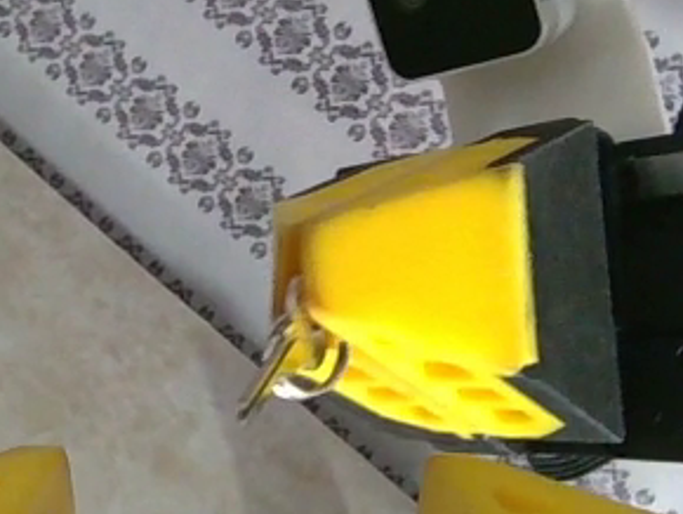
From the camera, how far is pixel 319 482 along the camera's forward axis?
26.66 inches

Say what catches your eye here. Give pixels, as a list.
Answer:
- small brass ring (300, 359)

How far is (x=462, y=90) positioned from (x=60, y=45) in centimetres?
62.3

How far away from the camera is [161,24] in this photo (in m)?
0.751

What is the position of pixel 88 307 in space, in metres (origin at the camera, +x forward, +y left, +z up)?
(0.643, 0.178, -0.036)

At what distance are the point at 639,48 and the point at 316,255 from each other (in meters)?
0.112

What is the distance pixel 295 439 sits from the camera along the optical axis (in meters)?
0.697

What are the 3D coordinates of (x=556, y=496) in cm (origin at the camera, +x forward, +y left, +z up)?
(8.5, -1.8, -2.0)

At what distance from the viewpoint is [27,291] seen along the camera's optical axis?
2.002ft

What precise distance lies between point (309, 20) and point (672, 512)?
0.479m

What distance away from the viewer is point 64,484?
3.51 inches

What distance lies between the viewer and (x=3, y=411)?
51.8cm

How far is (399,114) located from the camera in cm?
73.2

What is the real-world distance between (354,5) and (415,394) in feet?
1.932

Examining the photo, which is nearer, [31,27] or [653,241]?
[653,241]

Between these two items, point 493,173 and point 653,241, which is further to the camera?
point 653,241

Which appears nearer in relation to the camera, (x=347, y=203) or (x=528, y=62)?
(x=347, y=203)

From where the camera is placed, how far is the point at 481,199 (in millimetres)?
150
